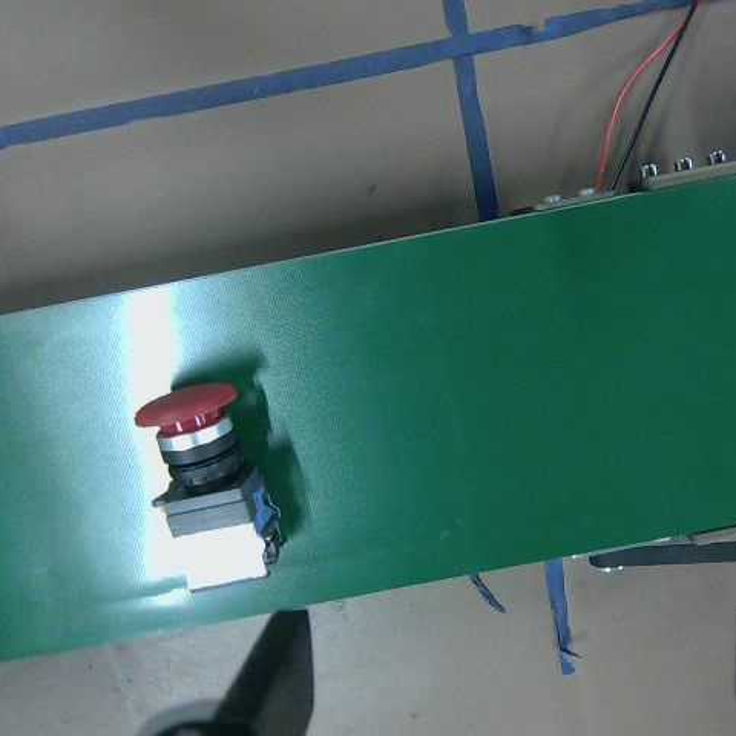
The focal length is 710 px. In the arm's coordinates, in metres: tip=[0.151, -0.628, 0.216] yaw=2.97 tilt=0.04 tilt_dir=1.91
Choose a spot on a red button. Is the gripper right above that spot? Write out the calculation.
Red button: at (186, 410)
Going straight down, the gripper lands at: (489, 459)
Gap right in the picture ≈ -0.117 m
Gap up in the picture ≈ 0.029 m
Picture right, in the arm's axes = (cos(yaw), sin(yaw)) = (cos(2.97), sin(2.97)) = (-0.985, 0.171)
Picture up, in the arm's axes = (-sin(yaw), cos(yaw)) = (-0.171, -0.985)
Move = gap right * picture right + gap up * picture up = -0.117 * (-0.985, 0.171) + 0.029 * (-0.171, -0.985) = (0.110, -0.049) m
Target = tip + move = (0.151, -0.628) + (0.110, -0.049) = (0.261, -0.677) m
Length of the move = sqrt(0.110^2 + (-0.049)^2) = 0.120 m
Lined up (within 0.02 m)? 0.120 >= 0.02, so no
